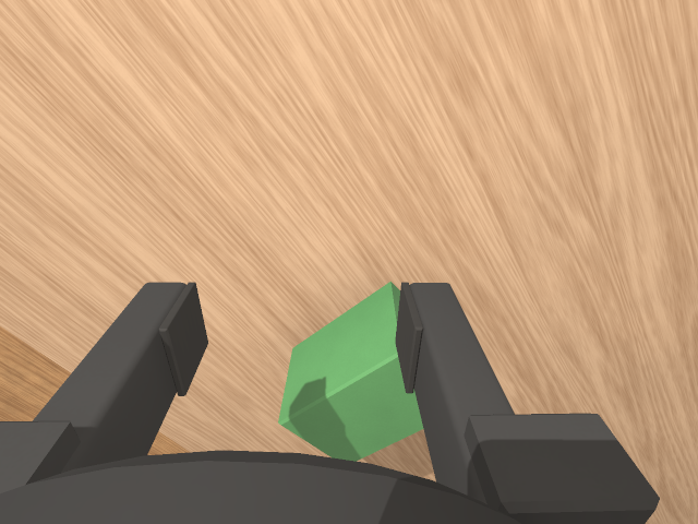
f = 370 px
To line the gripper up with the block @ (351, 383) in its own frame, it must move 6.2 centimetres down.
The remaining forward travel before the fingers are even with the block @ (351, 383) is 2.8 centimetres.
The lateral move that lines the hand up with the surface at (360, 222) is 2.3 centimetres to the right.
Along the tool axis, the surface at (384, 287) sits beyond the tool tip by 7.8 centimetres.
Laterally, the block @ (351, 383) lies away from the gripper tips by 1.7 centimetres to the right.
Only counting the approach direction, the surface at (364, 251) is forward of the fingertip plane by 8.1 centimetres.
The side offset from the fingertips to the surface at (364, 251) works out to 2.6 centimetres to the right.
